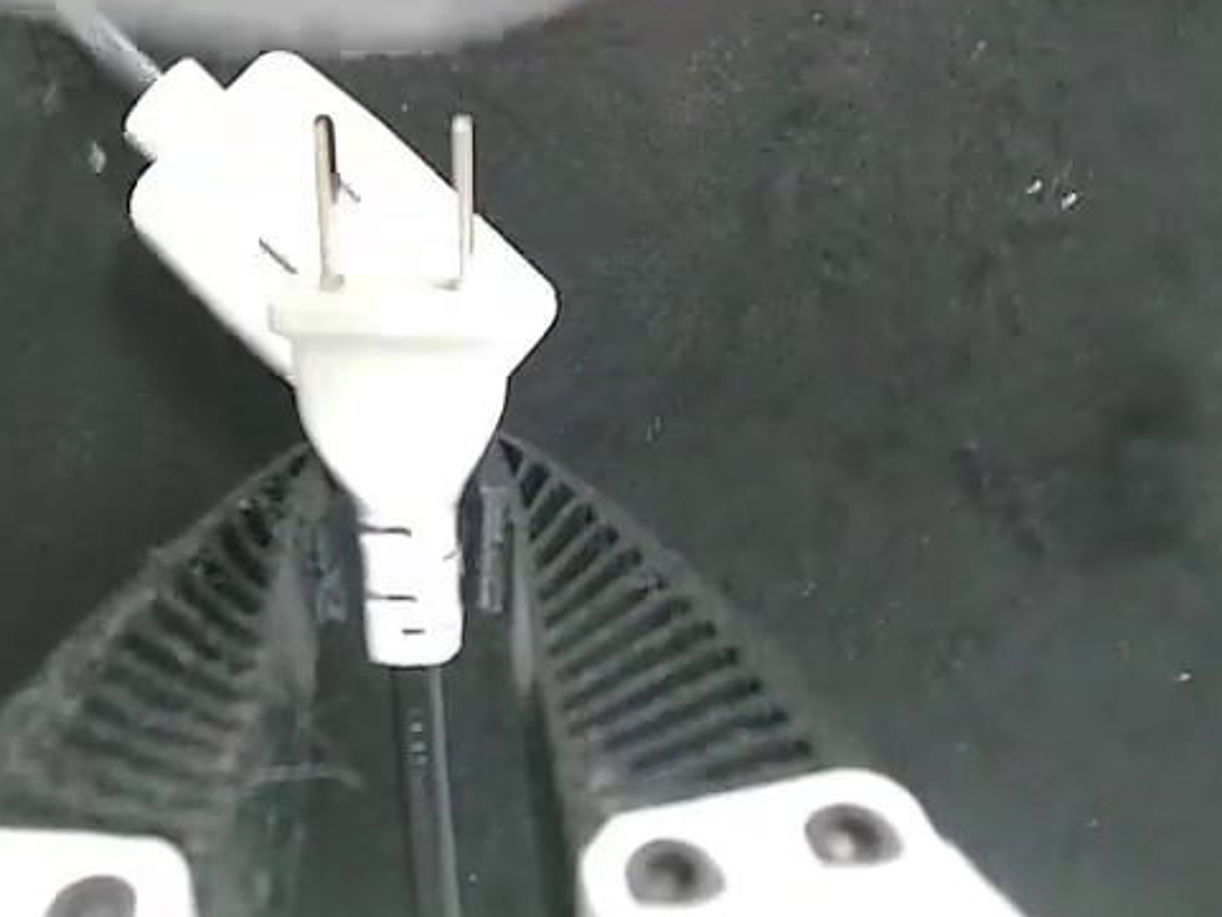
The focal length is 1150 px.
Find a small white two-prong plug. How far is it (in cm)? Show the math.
Pixel: (405, 367)
Opposite edges: (295, 389), (506, 389)
Apparent size = 506 - 295 = 211 px
Real size ≈ 2.1 cm
Depth = focal length * real size / apparent size = 1150 * 2.1 / 211 = 11.4 cm
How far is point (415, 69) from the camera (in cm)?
16.4
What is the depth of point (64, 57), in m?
0.151
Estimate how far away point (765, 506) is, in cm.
17.5
